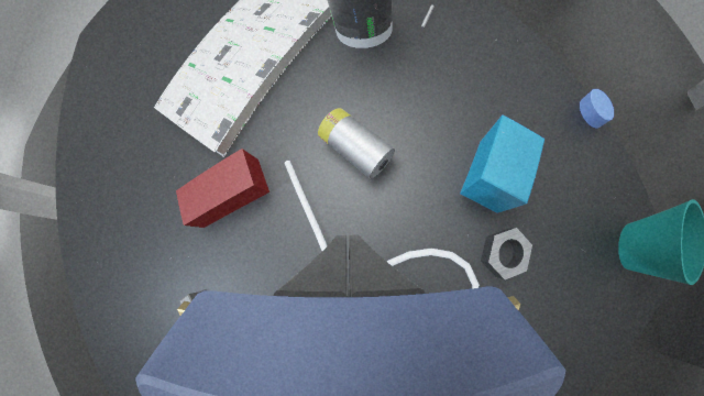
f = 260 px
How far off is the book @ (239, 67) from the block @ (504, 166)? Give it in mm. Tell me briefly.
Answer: Estimated: 286 millimetres.
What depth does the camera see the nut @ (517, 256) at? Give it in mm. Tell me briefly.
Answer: Roughly 195 millimetres from the viewpoint.
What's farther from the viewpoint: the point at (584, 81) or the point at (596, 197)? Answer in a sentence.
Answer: It's the point at (584, 81).
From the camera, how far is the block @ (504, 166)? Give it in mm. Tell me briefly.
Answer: 163 millimetres, roughly.
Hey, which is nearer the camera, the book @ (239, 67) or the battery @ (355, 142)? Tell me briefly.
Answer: The battery, it seems.
